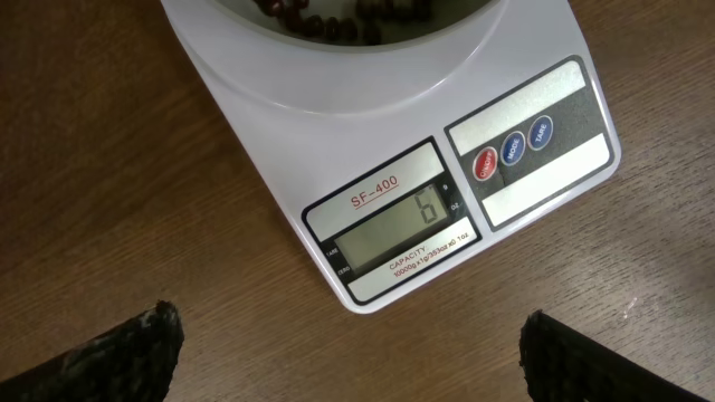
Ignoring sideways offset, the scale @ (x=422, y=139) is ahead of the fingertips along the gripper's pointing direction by 85 millimeters.
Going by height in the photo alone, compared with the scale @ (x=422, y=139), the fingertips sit lower.
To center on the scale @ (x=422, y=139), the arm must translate right.
